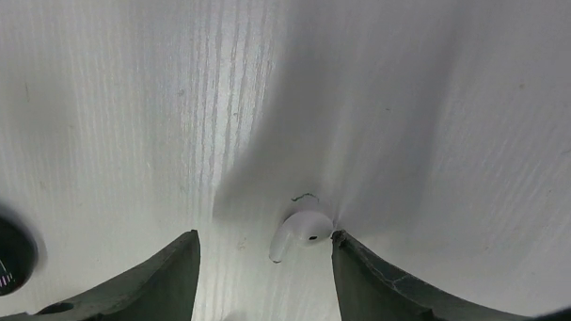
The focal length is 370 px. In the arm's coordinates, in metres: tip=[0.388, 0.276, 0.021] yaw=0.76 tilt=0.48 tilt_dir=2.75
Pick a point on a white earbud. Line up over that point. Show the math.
White earbud: at (306, 228)
Where the gripper would land: (270, 226)
Error right in the picture ~ 0.016 m
Error up in the picture ~ 0.002 m
Picture right, in the arm's axes = (cos(yaw), sin(yaw)) = (cos(0.76), sin(0.76)) = (0.725, 0.689)
Picture up, in the arm's axes = (-sin(yaw), cos(yaw)) = (-0.689, 0.725)
Move = error right * picture right + error up * picture up = 0.016 * (0.725, 0.689) + 0.002 * (-0.689, 0.725) = (0.010, 0.012) m
New position = tip + move = (0.388, 0.276) + (0.010, 0.012) = (0.398, 0.288) m
Length of the move = sqrt(0.010**2 + 0.012**2) = 0.016 m
Already lined up (within 0.02 m)? 0.016 < 0.02, so yes
